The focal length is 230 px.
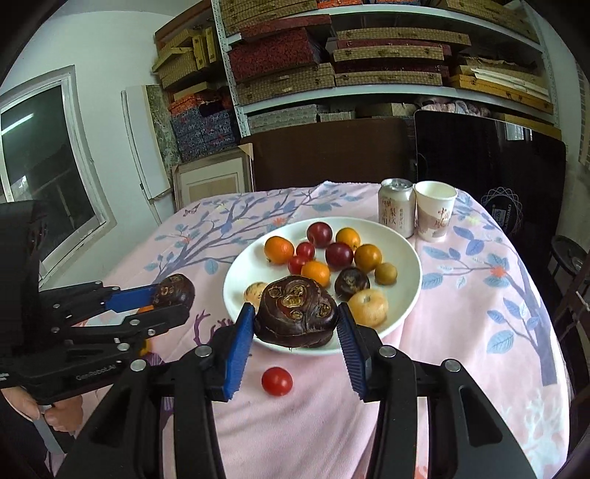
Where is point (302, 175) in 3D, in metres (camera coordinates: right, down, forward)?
(0.029, -0.402, 1.154)

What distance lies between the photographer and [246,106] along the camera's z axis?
104.8 cm

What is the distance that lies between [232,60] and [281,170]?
2.245 feet

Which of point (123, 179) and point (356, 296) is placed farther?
point (123, 179)

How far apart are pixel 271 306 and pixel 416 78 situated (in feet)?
3.788

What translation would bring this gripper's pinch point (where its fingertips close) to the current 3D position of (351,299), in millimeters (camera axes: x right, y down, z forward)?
(56, 14, 98)

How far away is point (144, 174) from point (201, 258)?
4.076 ft

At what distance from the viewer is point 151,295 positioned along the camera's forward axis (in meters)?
0.165

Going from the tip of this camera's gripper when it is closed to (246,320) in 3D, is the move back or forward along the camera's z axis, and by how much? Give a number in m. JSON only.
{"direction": "back", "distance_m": 0.026}

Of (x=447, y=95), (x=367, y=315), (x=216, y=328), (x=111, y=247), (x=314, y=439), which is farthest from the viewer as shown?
(x=111, y=247)

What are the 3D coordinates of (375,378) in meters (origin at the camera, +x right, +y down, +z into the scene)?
(0.027, 0.044, 0.066)

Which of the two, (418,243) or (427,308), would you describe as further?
(418,243)

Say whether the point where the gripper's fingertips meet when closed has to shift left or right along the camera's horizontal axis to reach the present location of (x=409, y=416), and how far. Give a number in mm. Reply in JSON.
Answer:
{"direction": "right", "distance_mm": 29}

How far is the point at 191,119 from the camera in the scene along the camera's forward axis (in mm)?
1234

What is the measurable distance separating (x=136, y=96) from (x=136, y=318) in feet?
5.354

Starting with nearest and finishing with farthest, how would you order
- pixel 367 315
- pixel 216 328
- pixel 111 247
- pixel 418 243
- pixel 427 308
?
pixel 367 315 < pixel 427 308 < pixel 216 328 < pixel 418 243 < pixel 111 247

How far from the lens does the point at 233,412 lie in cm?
17.5

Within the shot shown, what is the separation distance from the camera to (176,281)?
171mm

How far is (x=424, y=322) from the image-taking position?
216mm

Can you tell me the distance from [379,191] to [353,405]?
0.301 m

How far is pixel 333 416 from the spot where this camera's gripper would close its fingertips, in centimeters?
11.8

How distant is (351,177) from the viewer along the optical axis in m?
1.070

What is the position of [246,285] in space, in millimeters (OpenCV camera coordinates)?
(-70, 47, 311)

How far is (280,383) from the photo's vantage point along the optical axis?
0.180m

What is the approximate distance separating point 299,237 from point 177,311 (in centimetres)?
26.5

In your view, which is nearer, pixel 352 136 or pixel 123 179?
pixel 352 136

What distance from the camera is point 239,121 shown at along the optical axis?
1.108m
